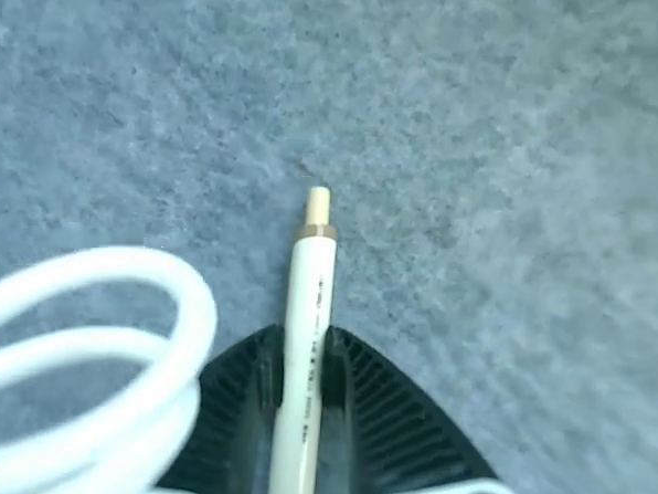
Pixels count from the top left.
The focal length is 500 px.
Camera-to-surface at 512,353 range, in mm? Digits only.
119

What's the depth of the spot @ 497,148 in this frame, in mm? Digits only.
125

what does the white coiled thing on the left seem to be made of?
it looks like it's made of smooth plastic or rubber.

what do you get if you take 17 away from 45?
45 minus 17 is 28.

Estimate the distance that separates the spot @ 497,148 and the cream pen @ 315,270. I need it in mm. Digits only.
56

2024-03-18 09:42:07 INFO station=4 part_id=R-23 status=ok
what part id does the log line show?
the part id in the log is R-23.

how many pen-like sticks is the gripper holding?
just one

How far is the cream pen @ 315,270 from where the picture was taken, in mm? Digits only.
115

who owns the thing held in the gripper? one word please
unknown

